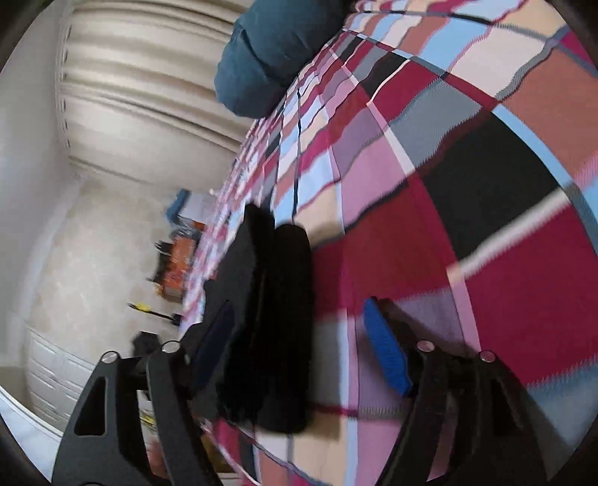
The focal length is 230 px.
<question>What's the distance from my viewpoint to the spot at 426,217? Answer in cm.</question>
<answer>10.5 cm</answer>
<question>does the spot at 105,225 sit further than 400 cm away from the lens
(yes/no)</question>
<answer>no</answer>
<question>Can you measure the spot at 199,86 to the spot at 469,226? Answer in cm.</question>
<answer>176.0 cm</answer>
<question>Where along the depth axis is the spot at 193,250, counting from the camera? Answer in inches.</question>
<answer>81.2 in</answer>
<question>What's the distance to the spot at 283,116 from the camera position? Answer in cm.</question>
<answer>51.5 cm</answer>
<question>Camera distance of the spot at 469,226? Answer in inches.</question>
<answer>3.2 in</answer>
